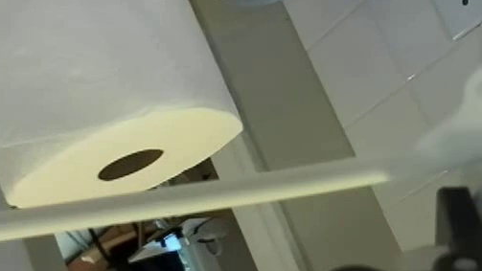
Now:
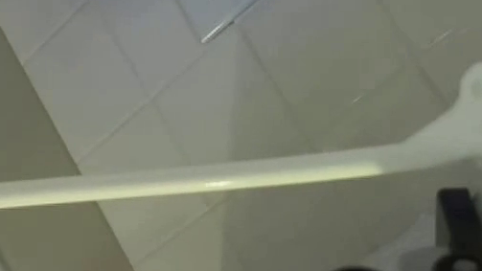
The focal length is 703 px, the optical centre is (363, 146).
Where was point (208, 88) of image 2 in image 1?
[454, 76]
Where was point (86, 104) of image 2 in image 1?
[354, 83]
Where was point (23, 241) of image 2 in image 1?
hidden
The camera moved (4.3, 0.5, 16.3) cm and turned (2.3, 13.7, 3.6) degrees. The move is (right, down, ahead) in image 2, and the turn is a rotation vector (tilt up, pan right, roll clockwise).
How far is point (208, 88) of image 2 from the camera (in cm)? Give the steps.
Match in image 1: (454, 76)
Lens distortion: small
Corrected for the turn = (454, 76) rotated by (-2.3, -13.7, -3.6) degrees = (281, 104)
Shift in x = 281 - 208 = 73 px
Pixels from centre = 281 - 363 = -82 px
Depth = (focal length * move right - pixels from centre * move ahead) / shift = (703 * 4.3 - (-82) * 16.3) / 73 = (3022.9 - (-1336.6)) / 73 = 4359.5 / 73 = 59.7 cm
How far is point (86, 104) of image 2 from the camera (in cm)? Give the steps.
Match in image 1: (354, 83)
Lens distortion: small
Corrected for the turn = (354, 83) rotated by (-2.3, -13.7, -3.6) degrees = (179, 116)
Shift in x = 179 - 86 = 93 px
Pixels from centre = 179 - 363 = -184 px
Depth = (focal length * move right - pixels from centre * move ahead) / shift = (703 * 4.3 - (-184) * 16.3) / 93 = (3022.9 - (-2999.2)) / 93 = 6022.1 / 93 = 64.8 cm
